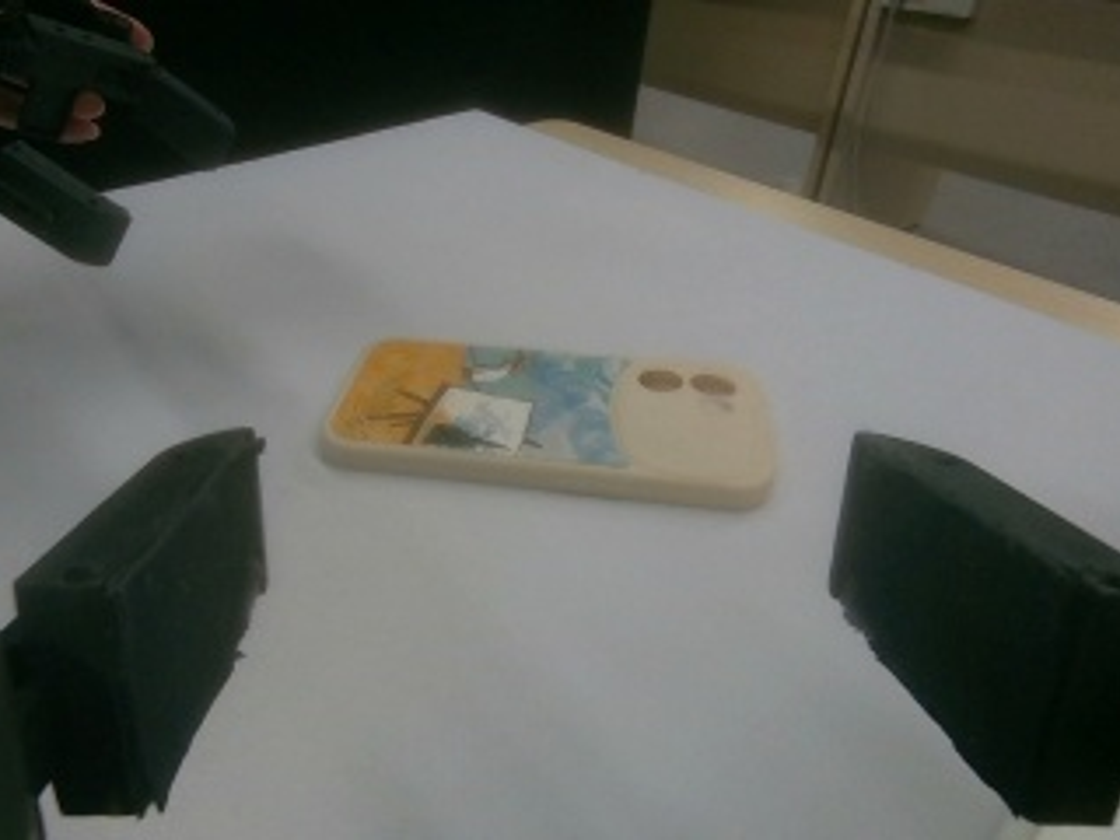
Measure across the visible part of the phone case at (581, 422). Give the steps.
Physical size ≈ 16.8 cm
Endpoints: (340, 398), (772, 441)
Size in pixels = √((772 - 340)² + (441 - 398)²) = 434 px
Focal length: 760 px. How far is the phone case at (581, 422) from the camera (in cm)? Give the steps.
Depth = focal length · physical size / size in pixels = 760 · 16.8 / 434 = 29.4 cm
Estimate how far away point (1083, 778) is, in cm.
6.8
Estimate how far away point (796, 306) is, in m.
0.390
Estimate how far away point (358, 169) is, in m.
0.546
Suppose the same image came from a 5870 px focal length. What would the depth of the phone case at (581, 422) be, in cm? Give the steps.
Depth = focal length · physical size / size in pixels = 5870 · 16.8 / 434 = 227.2 cm
